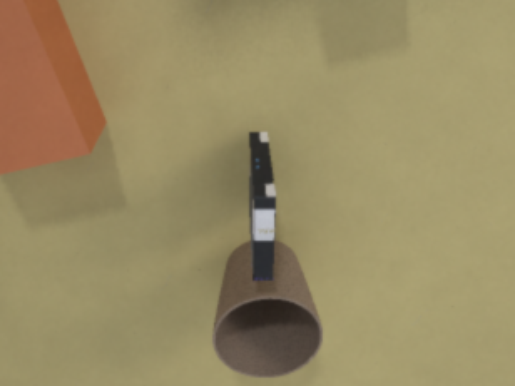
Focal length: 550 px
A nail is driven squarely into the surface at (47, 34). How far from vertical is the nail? 89°
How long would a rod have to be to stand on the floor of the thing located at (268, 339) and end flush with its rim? 52 mm
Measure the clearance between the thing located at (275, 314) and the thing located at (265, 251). 15 mm
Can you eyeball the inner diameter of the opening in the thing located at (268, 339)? 49 mm
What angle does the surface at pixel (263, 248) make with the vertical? 89°
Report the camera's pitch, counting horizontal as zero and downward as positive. 61°
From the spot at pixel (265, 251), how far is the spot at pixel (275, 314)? 91 mm
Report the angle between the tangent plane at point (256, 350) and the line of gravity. 5°
